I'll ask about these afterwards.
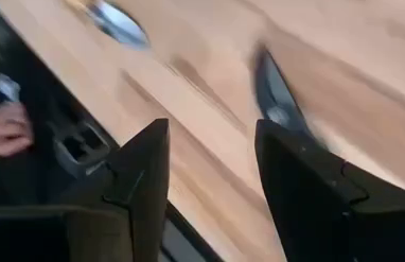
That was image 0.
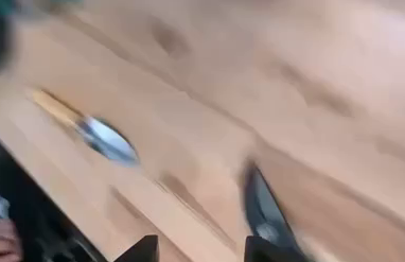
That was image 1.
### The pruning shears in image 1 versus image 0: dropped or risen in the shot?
Dropped.

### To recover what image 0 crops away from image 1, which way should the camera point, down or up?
Up.

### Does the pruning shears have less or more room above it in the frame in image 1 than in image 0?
More.

